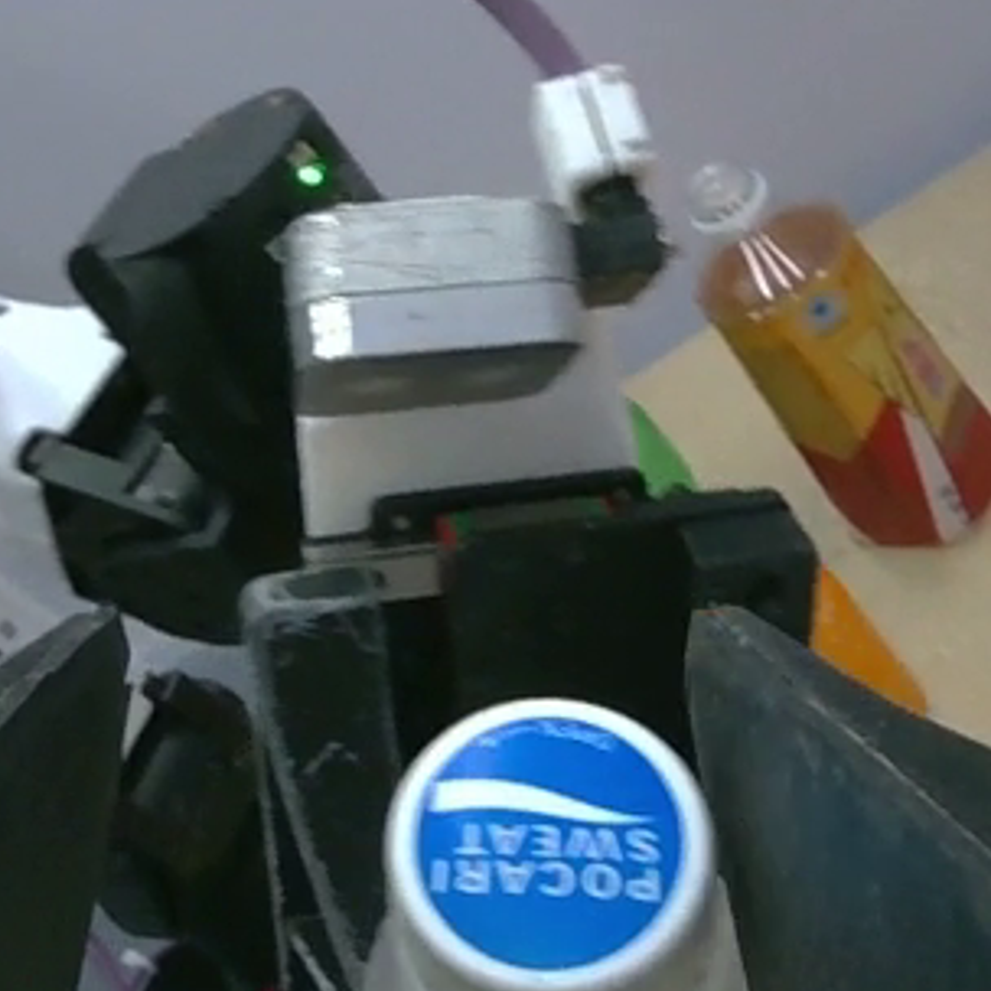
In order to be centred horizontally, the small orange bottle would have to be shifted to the left.
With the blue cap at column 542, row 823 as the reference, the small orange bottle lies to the right in the picture.
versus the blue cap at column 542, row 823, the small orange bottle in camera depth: farther
